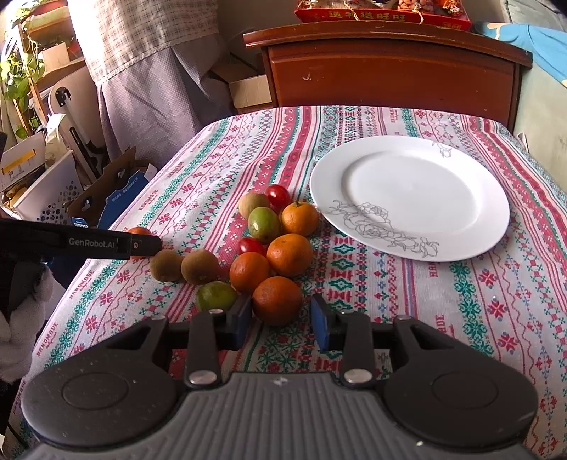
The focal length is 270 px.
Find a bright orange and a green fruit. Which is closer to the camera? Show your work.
Bright orange: pixel (276, 300), depth ≈ 15.4 cm
Green fruit: pixel (262, 221), depth ≈ 21.1 cm
Compare the depths: 15.4 < 21.1
Answer: bright orange
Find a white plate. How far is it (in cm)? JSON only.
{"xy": [416, 198], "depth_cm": 22.3}
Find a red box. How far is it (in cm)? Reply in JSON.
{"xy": [308, 15], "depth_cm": 44.6}
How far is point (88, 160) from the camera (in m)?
0.631
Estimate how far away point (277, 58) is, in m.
0.369
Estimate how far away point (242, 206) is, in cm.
23.7
